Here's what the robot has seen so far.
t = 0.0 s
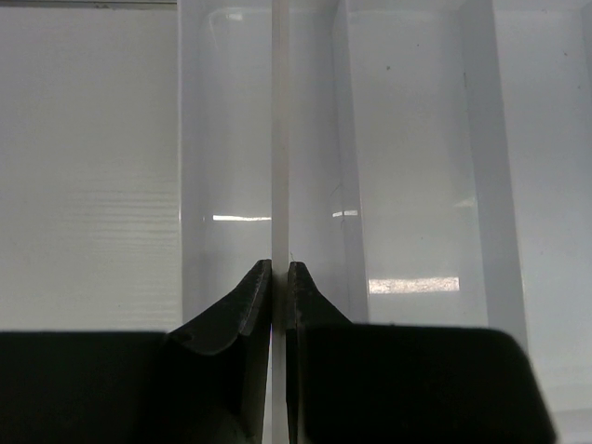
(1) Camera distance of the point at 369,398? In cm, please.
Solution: Around 3.1 cm.
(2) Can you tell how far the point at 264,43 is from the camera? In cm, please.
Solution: It's about 20.9 cm away.
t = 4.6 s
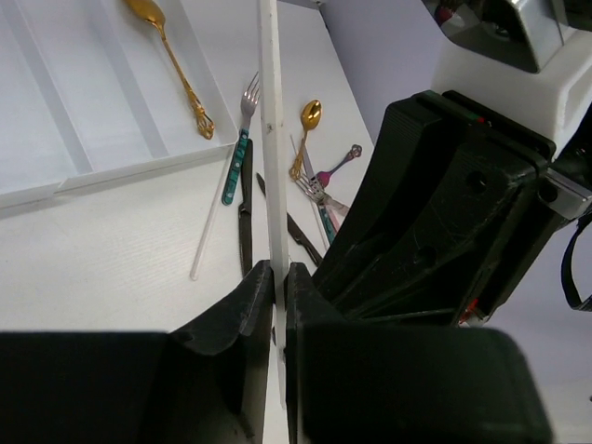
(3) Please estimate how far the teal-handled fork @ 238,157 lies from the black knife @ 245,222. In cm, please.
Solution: Roughly 8.7 cm in a straight line.
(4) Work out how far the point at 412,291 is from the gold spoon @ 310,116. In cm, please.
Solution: It's about 48.9 cm.
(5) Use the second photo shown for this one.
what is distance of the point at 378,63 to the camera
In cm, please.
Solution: Looks like 75.2 cm.
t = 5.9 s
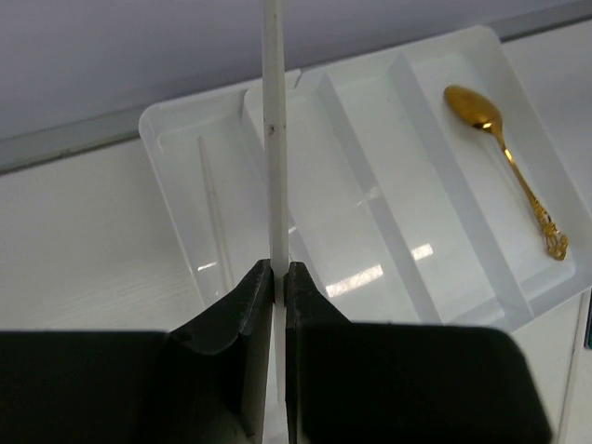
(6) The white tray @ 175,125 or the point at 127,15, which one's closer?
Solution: That's the point at 127,15.
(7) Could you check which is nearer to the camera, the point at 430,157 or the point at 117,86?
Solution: The point at 117,86 is nearer the lens.
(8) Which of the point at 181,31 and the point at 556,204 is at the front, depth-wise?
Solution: That's the point at 181,31.
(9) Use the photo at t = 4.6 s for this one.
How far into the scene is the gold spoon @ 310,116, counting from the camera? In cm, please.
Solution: 60.2 cm or so.
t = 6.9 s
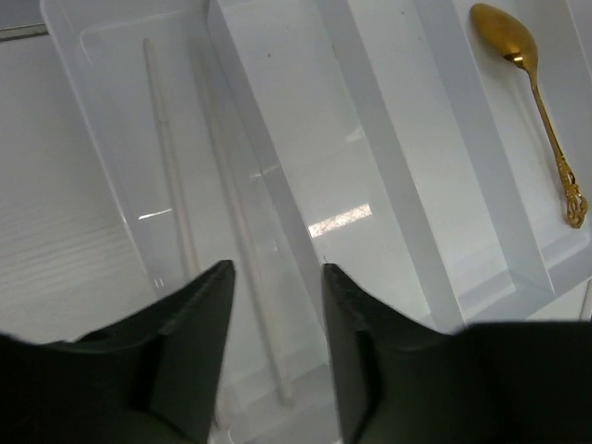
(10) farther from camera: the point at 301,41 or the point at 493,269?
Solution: The point at 493,269 is further away.
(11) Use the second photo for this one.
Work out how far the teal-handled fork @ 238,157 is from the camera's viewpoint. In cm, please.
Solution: Maybe 47.8 cm.
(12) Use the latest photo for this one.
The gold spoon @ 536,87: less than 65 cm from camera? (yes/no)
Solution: yes
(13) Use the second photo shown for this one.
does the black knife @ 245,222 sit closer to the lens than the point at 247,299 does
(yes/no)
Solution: no
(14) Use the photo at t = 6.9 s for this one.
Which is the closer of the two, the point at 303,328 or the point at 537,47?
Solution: The point at 303,328 is nearer.
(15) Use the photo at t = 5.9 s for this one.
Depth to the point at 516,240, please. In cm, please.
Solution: About 34.7 cm.
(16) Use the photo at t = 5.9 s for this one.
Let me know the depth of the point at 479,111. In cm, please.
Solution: It's 35.2 cm away.
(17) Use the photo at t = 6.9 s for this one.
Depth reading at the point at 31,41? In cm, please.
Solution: 19.5 cm from the camera.
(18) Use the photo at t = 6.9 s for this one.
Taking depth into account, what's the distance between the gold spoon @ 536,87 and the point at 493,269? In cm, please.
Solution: Looks like 14.6 cm.
